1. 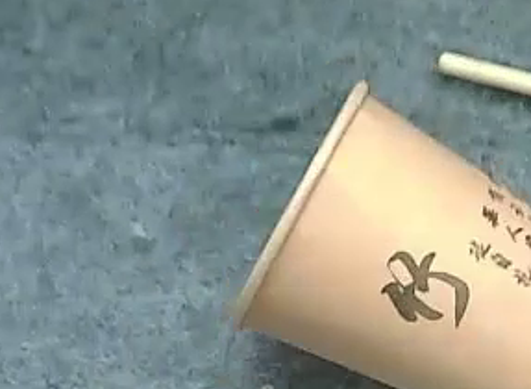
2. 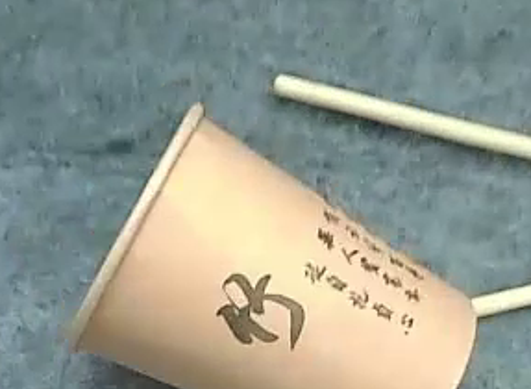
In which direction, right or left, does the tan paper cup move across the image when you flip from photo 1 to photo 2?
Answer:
left
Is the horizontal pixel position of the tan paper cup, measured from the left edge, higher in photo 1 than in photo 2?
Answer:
yes
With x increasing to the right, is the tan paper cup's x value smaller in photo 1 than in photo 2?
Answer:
no
